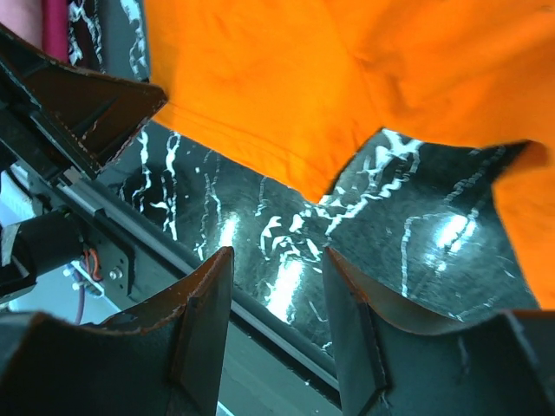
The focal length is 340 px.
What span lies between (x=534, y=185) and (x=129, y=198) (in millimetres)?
320

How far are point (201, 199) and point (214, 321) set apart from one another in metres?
0.180

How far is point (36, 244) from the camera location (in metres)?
0.351

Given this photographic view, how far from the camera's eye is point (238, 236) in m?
0.268

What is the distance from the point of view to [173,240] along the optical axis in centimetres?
32.6

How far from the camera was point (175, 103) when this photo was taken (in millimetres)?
250

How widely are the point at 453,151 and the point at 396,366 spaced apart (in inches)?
5.40

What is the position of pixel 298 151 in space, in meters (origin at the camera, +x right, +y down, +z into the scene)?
(0.011, -0.037, 0.207)

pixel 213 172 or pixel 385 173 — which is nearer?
pixel 385 173

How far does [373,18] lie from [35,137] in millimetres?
184

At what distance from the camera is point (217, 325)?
11.1cm

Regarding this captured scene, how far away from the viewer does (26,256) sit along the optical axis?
341 mm

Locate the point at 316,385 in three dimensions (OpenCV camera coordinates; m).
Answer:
(0.029, 0.143, 0.278)

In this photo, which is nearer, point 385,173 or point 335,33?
point 335,33

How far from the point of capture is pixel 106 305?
44.4cm

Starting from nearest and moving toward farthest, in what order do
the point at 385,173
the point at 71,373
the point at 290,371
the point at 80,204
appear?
the point at 71,373 < the point at 385,173 < the point at 290,371 < the point at 80,204

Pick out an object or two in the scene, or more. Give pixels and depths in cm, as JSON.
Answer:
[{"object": "orange cloth", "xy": [286, 78], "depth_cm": 19.4}]

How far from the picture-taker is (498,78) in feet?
0.438
